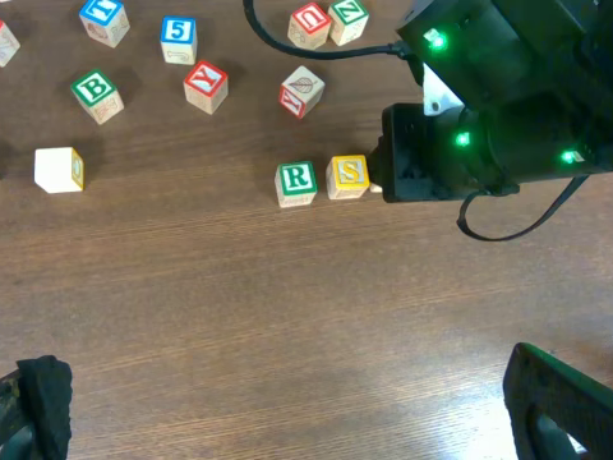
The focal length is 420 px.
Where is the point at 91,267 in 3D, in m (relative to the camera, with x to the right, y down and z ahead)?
(-0.183, 0.032, 0.339)

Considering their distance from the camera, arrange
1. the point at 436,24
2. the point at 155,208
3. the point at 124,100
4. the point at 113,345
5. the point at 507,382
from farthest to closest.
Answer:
the point at 124,100 → the point at 155,208 → the point at 113,345 → the point at 436,24 → the point at 507,382

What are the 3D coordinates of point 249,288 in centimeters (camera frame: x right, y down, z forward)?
(-5.0, 5.0, 35.8)

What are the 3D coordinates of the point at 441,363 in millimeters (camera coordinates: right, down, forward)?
(116, 116, 368)

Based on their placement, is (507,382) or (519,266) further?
(519,266)

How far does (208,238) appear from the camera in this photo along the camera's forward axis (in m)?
0.363

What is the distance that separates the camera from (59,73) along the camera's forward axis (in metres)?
0.382

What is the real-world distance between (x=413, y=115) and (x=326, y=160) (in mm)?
130

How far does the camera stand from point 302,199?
371 mm

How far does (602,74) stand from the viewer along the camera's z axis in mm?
171

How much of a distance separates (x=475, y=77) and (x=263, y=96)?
0.824 ft

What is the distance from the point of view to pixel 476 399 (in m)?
0.365

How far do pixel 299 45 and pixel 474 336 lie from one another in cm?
32.9

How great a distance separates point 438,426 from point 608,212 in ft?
0.913

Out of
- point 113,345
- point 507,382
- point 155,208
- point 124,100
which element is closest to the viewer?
point 507,382

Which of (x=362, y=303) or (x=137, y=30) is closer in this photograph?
(x=362, y=303)

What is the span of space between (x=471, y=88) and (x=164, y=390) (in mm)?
301

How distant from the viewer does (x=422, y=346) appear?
0.369 meters

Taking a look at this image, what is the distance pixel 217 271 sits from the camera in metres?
0.357

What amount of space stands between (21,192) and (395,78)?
378mm

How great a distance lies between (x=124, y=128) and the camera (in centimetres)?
37.8

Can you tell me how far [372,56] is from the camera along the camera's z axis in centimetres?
44.4
